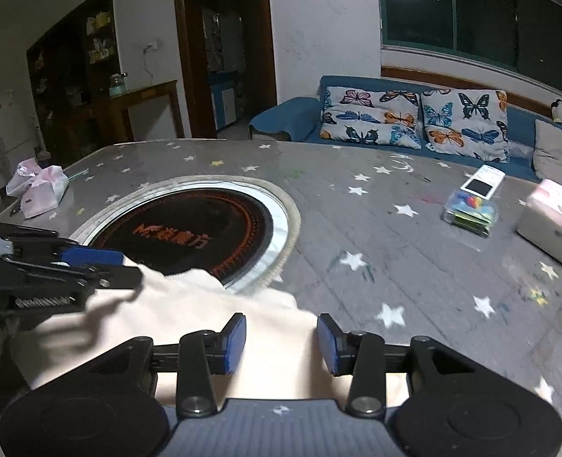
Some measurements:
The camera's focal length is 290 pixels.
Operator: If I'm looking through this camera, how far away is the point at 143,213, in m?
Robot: 0.371 m
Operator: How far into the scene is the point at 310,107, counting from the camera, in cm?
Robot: 163.8 cm
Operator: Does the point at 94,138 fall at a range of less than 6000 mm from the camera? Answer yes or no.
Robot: yes
